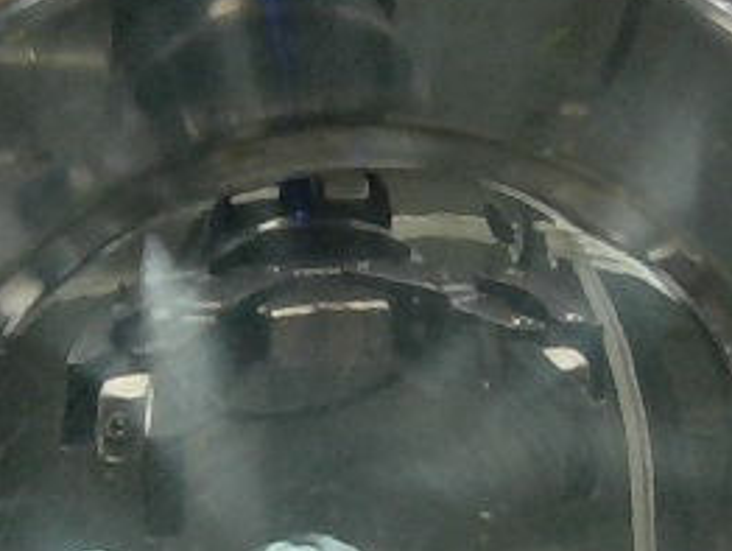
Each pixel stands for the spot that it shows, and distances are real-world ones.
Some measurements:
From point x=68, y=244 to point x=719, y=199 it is 10.4 centimeters.
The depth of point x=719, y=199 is 20.1 centimeters.
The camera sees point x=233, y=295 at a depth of 21.3 centimeters.
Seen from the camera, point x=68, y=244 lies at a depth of 20.9 centimeters.
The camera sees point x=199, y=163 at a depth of 20.8 centimeters.
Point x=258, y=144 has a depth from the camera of 20.8 centimeters.
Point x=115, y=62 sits 19.5 centimeters from the camera.
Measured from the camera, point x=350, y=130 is 20.8 centimeters away.
